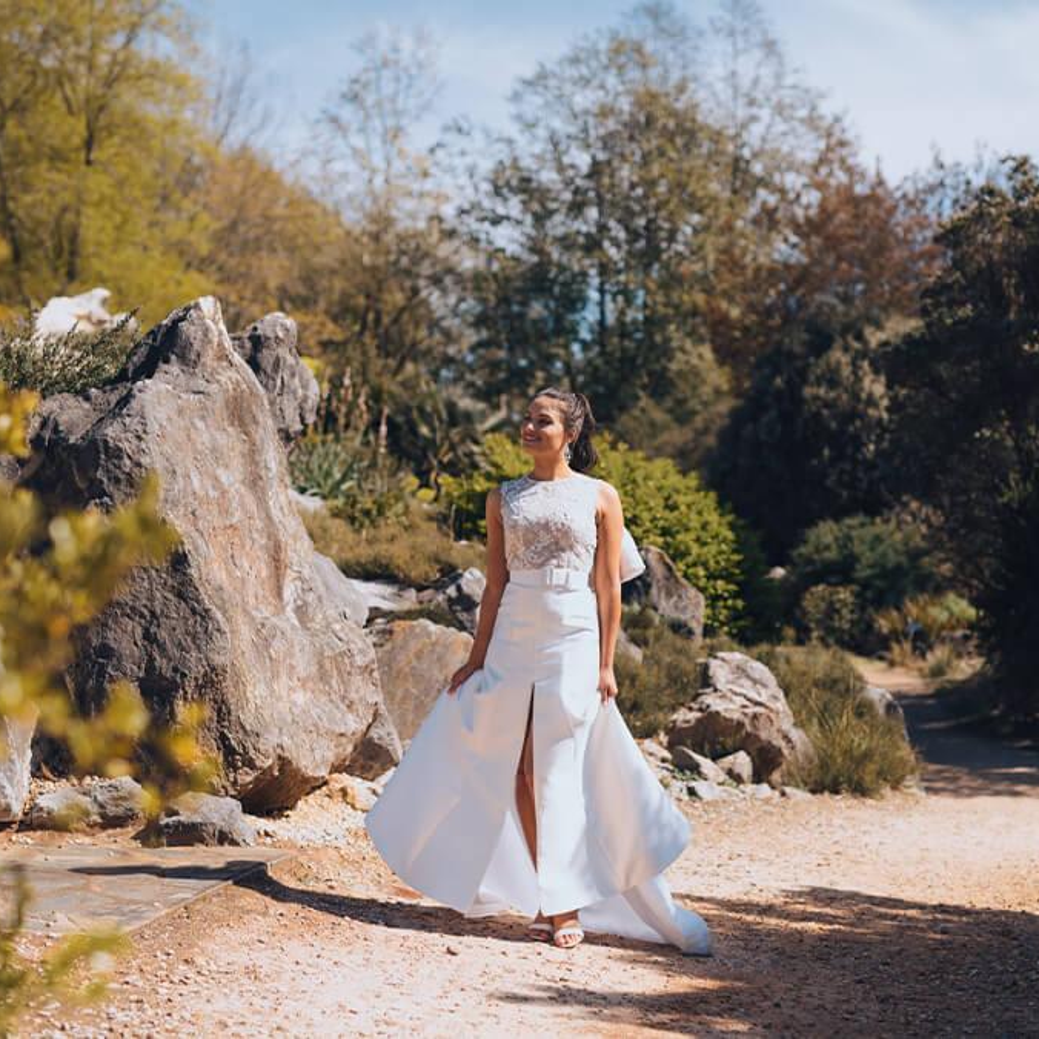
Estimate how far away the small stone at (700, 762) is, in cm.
1055.5
